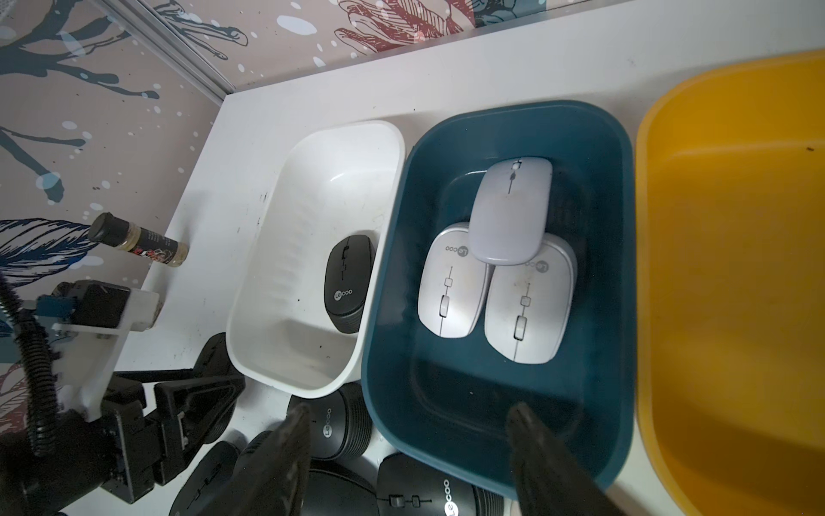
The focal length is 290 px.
Is the statement 'the white mouse seen at (531, 289) is to the left of the gripper, as the camera sees it' false or true?
false
For the slowest grab of the yellow bin seen at (731, 136), should the gripper parked at the left or right edge of the picture be used?
left
